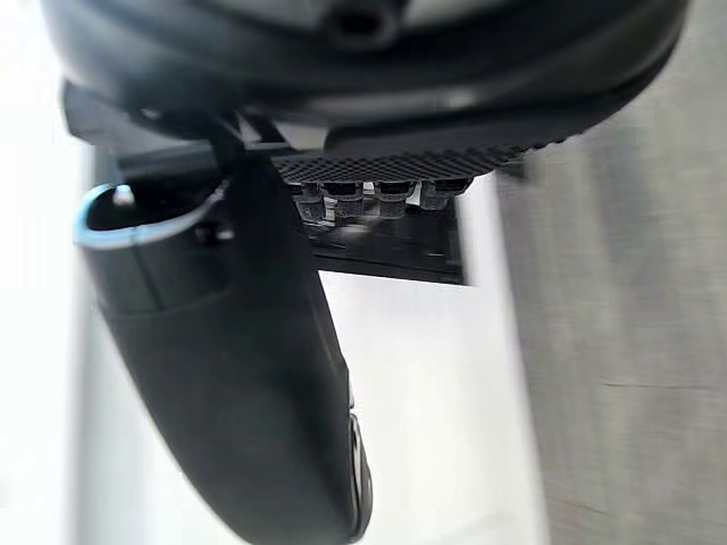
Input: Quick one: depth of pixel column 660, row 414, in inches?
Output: It's about 21.2 in away.
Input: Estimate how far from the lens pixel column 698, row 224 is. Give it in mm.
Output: I'd say 525 mm.
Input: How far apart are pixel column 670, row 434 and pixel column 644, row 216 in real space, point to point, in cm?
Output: It comes to 35.5 cm.
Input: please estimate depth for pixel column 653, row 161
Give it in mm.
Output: The camera is 582 mm from pixel column 653, row 161.
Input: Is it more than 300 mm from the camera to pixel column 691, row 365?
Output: Yep.
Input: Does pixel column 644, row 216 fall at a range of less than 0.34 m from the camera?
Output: Nope.
